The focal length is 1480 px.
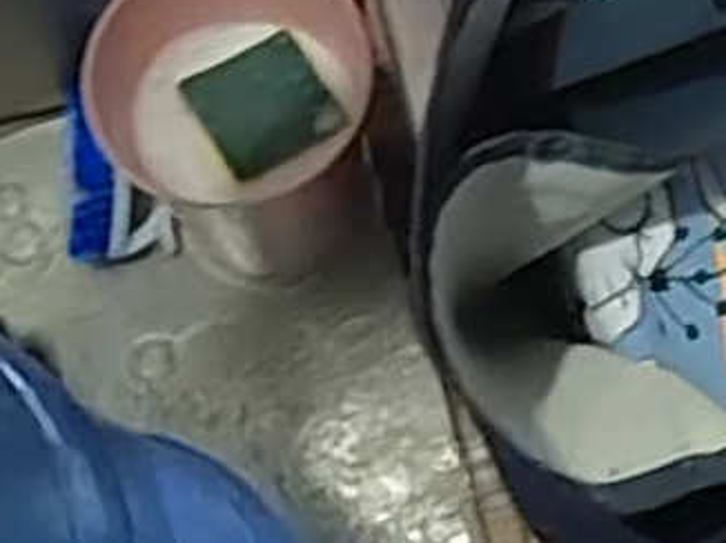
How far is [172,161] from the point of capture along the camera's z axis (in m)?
0.862

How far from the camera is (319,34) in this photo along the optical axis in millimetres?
841

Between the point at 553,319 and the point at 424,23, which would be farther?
the point at 424,23

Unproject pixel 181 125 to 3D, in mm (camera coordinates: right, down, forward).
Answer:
(-104, -84, 853)

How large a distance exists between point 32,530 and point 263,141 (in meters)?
0.322

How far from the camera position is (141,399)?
0.923m

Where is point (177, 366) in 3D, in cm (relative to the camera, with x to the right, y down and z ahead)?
(-11.5, 5.8, 93.0)

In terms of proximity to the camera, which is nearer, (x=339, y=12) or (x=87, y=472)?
(x=87, y=472)

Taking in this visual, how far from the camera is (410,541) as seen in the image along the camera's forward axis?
2.890 feet

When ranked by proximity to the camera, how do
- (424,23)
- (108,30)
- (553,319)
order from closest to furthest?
1. (553,319)
2. (424,23)
3. (108,30)

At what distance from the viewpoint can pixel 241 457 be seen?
904 mm

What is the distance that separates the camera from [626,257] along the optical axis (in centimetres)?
31.4

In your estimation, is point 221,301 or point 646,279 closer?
point 646,279

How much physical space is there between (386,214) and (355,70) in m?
0.137

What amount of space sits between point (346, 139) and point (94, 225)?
0.198 m

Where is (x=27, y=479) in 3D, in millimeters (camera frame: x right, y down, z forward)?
(-126, 78, 570)

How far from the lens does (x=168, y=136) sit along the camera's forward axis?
0.857 meters

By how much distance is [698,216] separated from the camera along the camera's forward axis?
29.4cm

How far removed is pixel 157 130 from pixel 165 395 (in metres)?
0.170

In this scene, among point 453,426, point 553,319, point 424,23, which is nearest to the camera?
point 553,319

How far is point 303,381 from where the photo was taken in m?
0.921

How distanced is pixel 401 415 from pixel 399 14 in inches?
15.88

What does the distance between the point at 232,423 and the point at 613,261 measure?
617 millimetres
